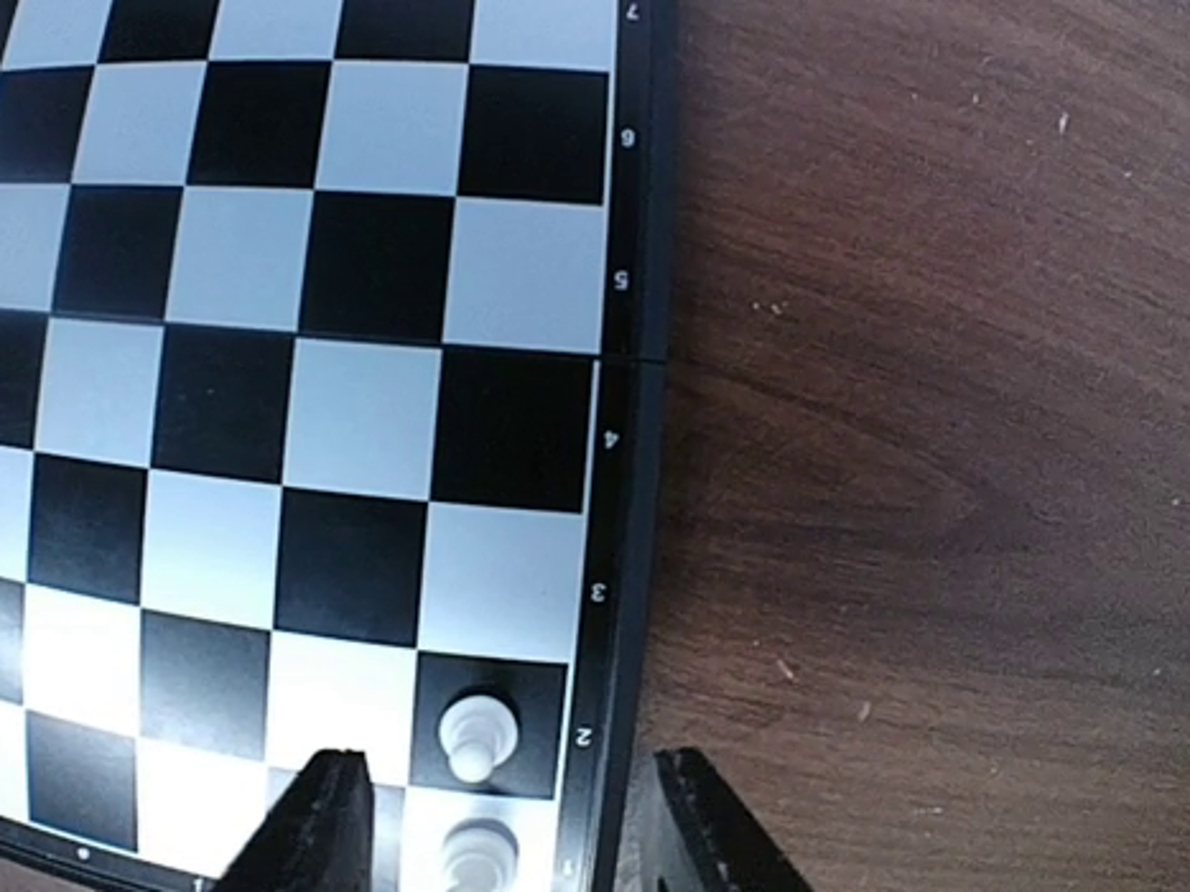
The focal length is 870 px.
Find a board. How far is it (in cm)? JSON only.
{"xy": [187, 426], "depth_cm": 18.0}
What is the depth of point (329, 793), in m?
0.078
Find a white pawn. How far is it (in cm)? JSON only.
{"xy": [475, 727], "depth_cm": 16.0}
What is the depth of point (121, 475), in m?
0.180
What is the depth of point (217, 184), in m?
0.188
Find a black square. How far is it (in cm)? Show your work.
Position in the image: (352, 549)
Edge pixels: (279, 561), (419, 575)
Size in the image = sqrt((419 - 279)^2 + (575 - 561)^2) = 141 px
True size: about 3.0 cm
Distance = focal length * true size / size in the image = 870 * 3.0 / 141 = 18.5 cm
